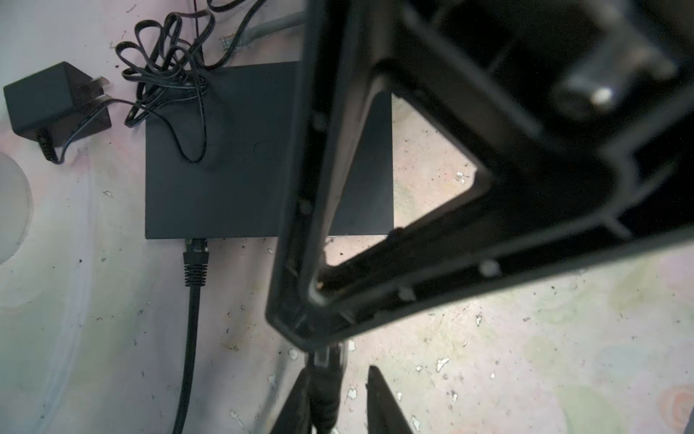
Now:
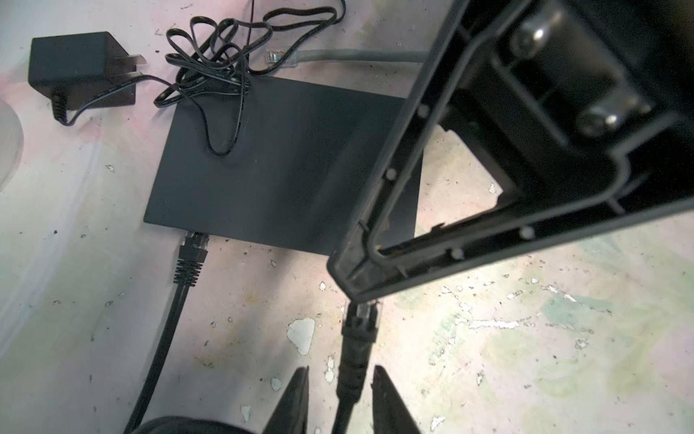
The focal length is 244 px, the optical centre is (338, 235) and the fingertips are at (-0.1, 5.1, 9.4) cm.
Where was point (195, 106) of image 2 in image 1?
[160, 120]
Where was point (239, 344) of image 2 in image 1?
[255, 327]
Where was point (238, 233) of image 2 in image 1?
[230, 232]
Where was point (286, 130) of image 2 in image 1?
[252, 121]
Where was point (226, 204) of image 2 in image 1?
[212, 208]
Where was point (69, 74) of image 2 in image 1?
[45, 114]
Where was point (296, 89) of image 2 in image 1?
[255, 74]
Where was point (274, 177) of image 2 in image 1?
[251, 172]
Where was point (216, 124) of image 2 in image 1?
[185, 131]
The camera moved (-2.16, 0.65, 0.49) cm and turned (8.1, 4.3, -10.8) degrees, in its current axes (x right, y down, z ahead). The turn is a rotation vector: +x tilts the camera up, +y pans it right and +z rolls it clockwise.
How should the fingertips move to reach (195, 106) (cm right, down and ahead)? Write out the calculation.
Same point in image 1: (160, 120)
Lens distortion: small
Corrected for the turn = (160, 120) rotated by (-8.1, -4.3, 10.8) degrees = (165, 123)
Shift in x = 165 − 195 = -30 px
Pixels from centre = 165 − 338 = -173 px
Depth = (focal length × move right − pixels from centre × move ahead) ÷ shift = (244 × (-2.16) − (-173) × 0.49) ÷ (-30) = (-527.04 − (-84.77)) ÷ (-30) = -442.27 ÷ (-30) = 14.7 cm
Right of the camera ≈ -8.6 cm
Down from the camera ≈ -7.3 cm
Offset = (right, down, depth) − fingertips = (-8.6, -7.3, 14.7) − (-0.1, 5.1, 9.4) = (-8.5, -12.4, 5.3) cm
Between the fingers? no
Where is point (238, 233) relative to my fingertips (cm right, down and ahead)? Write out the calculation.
Same point in image 1: (230, 232)
Lens distortion: small
Corrected for the turn = (230, 232) rotated by (-8.1, -4.3, 10.8) degrees = (206, 244)
Shift in x = 206 − 238 = -32 px
Pixels from centre = 206 − 338 = -132 px
Depth = (focal length × move right − pixels from centre × move ahead) ÷ shift = (244 × (-2.16) − (-132) × 0.49) ÷ (-32) = (-527.04 − (-64.68)) ÷ (-32) = -462.36 ÷ (-32) = 14.4 cm
Right of the camera = (x − centre x) × depth ÷ focal length = (238 − 338) × 14.4 ÷ 244 = -5.9 cm
Down from the camera = (y − centre y) × depth ÷ focal length = (233 − 235) × 14.4 ÷ 244 = -0.1 cm
Offset = (right, down, depth) − fingertips = (-5.9, -0.1, 14.4) − (-0.1, 5.1, 9.4) = (-5.8, -5.2, 5.0) cm
Between the fingers? no
